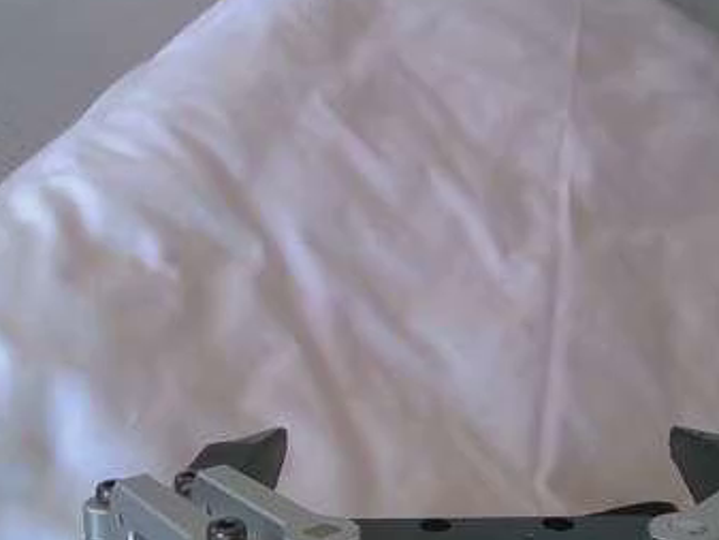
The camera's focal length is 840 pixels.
For the spot at x=496, y=419 versus the spot at x=570, y=65, the deeper object is the spot at x=570, y=65.
Of the two, the spot at x=713, y=344 and the spot at x=402, y=340, the farther is the spot at x=713, y=344.
Judging by eye, the spot at x=649, y=201 is 749 mm from the camera.
The 3D distance between the spot at x=570, y=65 and the spot at x=713, y=344 comes to 398 mm.
From the viewpoint of this photo, the spot at x=301, y=77 is 628 mm away.
From where the picture was taken, the spot at x=670, y=218 is about 747 mm away.
